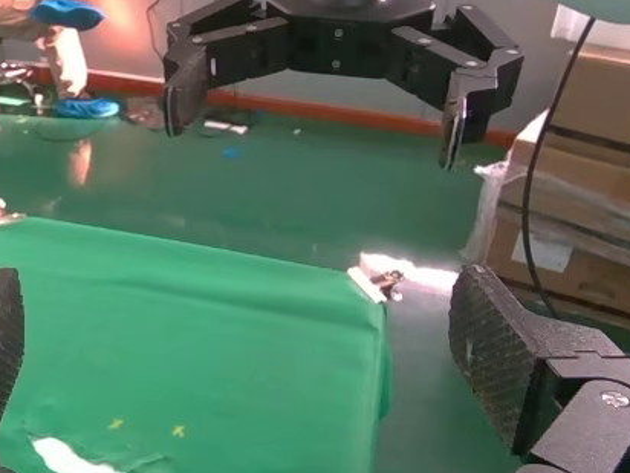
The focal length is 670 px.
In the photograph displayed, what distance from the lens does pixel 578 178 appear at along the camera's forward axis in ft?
6.405

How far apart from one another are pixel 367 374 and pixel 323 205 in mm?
1998

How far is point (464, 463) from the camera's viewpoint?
1729 mm

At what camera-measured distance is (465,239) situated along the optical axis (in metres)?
2.600

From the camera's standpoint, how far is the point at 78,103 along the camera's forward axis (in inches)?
128.01

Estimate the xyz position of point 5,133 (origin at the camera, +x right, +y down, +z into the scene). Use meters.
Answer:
(-1.495, -0.500, 3.029)

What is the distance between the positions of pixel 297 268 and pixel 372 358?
183mm

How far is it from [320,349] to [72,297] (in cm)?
30.8

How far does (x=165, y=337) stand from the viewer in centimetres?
75.0

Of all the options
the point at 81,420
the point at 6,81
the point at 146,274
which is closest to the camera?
the point at 81,420

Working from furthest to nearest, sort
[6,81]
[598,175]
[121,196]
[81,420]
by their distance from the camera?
1. [6,81]
2. [121,196]
3. [598,175]
4. [81,420]

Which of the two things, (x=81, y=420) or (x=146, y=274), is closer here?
(x=81, y=420)

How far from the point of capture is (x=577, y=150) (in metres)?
1.939

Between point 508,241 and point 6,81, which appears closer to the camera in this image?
point 508,241

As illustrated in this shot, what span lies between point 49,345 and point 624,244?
67.60 inches

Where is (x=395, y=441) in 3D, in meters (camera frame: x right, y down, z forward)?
(0.199, 0.530, 1.765)

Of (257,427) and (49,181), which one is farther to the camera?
(49,181)

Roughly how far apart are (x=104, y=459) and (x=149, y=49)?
3122 mm

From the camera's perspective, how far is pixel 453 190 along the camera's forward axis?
295.9 cm

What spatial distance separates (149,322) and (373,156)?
8.185ft

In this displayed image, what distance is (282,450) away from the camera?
0.636 meters

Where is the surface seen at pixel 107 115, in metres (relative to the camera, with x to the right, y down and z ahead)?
(-1.052, -0.615, 3.266)

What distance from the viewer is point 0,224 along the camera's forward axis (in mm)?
898
